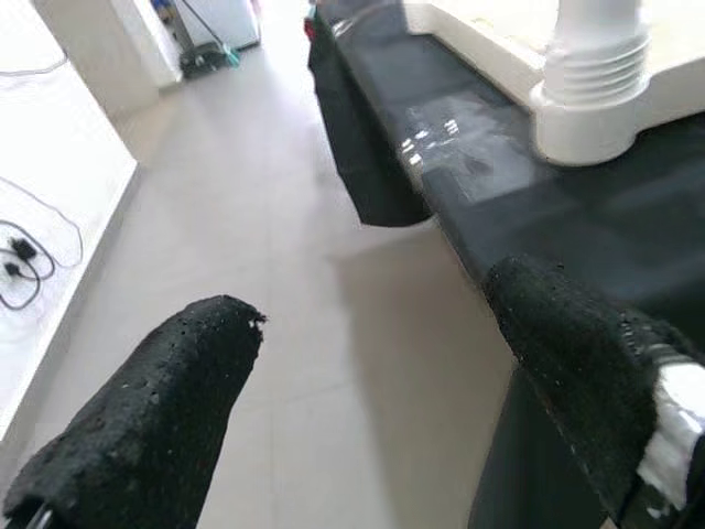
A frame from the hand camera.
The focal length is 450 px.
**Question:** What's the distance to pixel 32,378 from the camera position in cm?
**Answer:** Estimated at 127.2 centimetres.

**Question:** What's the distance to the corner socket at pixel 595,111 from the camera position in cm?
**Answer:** Estimated at 22.2 centimetres.

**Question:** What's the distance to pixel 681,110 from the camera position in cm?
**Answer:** Estimated at 24.7 centimetres.

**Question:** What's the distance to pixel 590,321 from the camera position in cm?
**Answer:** Estimated at 6.9 centimetres.

